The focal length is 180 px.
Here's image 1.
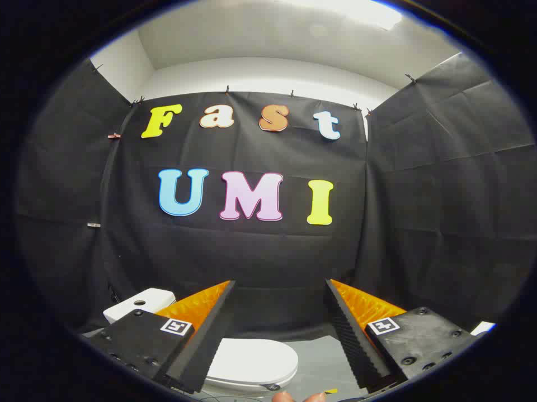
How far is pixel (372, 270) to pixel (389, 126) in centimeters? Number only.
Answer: 108.2
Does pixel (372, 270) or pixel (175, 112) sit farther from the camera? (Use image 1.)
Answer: pixel (175, 112)
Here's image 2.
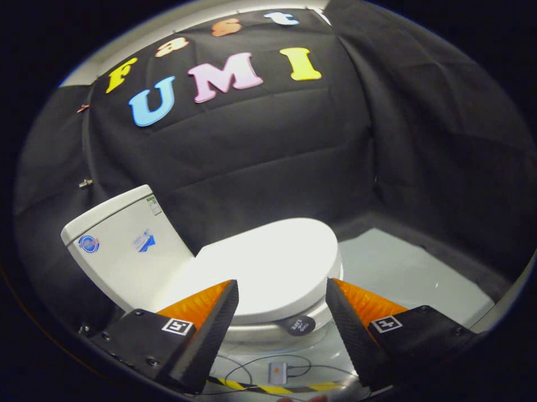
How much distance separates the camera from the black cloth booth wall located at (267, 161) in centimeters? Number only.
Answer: 87.4
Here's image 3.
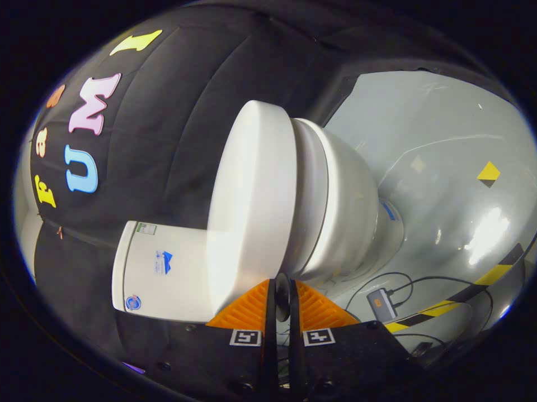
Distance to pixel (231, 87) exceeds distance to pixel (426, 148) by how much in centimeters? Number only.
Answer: 25.7
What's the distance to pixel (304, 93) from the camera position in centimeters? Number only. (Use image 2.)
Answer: 75.6
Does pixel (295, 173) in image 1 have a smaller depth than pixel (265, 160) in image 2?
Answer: no
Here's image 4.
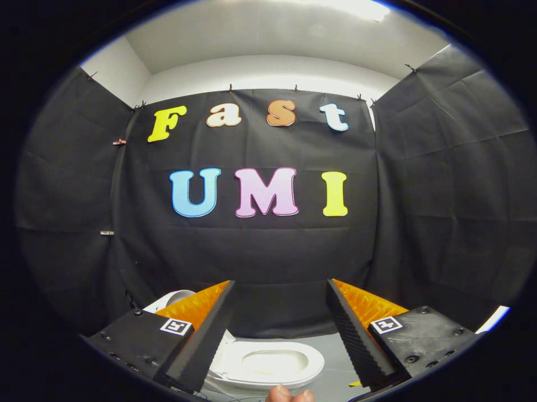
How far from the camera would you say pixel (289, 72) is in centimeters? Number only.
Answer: 127.7
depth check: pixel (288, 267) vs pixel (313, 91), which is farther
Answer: pixel (313, 91)
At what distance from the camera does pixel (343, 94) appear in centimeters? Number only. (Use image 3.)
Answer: 68.0
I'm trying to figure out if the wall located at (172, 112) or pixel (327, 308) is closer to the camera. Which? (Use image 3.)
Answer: pixel (327, 308)
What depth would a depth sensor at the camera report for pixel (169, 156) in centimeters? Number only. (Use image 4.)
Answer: 109.3
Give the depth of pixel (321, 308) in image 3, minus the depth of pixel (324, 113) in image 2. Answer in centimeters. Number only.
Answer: -70.4
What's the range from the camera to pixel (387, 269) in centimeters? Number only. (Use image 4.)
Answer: 89.5
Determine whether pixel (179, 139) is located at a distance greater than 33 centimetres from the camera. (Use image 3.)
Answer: yes
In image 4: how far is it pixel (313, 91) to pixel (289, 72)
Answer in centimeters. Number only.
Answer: 35.9
